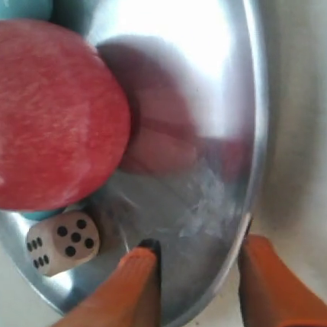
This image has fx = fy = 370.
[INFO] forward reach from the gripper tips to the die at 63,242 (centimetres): 6.6
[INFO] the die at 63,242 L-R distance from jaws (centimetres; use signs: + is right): -7.0
